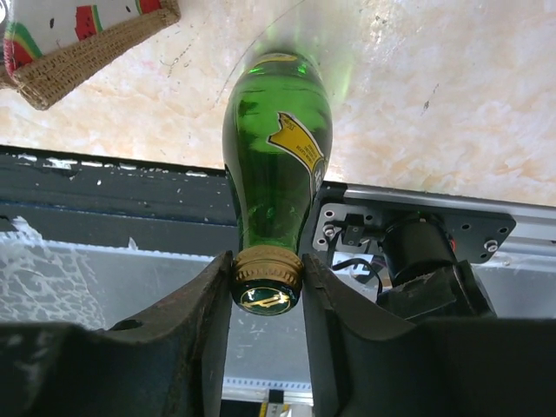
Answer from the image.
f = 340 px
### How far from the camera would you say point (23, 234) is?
Roughly 15.0in from the viewpoint.

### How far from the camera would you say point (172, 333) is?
Roughly 2.6in from the viewpoint.

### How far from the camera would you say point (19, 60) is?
Roughly 4.4in from the viewpoint.

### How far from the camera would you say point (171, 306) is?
Roughly 3.5in from the viewpoint.

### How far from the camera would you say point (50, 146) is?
Roughly 12.1in from the viewpoint.

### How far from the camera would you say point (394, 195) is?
Roughly 13.1in from the viewpoint.

